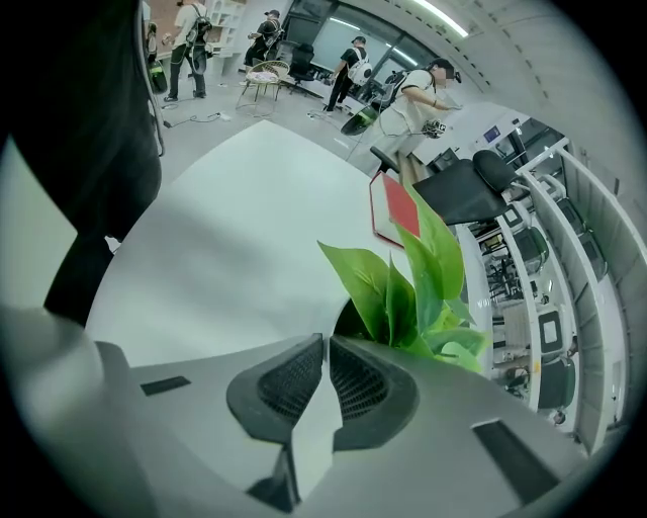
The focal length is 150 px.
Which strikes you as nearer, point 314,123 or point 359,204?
point 359,204

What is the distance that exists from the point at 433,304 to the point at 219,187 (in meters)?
0.283

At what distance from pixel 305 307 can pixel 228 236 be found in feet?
0.435

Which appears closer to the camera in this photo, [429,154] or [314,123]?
[314,123]

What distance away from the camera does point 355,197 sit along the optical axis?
32.1 centimetres

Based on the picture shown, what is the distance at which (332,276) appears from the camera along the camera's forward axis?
222 mm

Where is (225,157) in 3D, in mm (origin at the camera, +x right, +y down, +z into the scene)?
(-174, -177, 207)

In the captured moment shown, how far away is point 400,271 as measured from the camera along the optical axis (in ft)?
0.992

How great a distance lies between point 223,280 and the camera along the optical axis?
15.3 centimetres

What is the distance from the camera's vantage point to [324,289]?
0.208 meters

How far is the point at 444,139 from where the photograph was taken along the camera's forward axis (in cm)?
242.1

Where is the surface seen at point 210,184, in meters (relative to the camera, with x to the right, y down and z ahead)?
(-0.170, -0.110, 0.180)

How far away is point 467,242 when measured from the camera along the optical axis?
3.692 feet

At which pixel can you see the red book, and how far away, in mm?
[401,207], 305 mm

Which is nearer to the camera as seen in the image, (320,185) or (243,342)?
(243,342)

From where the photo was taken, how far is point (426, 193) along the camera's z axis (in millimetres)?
739

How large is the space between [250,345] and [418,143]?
4345 millimetres

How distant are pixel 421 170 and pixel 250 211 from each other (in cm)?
414.3

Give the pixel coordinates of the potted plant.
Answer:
(426, 294)
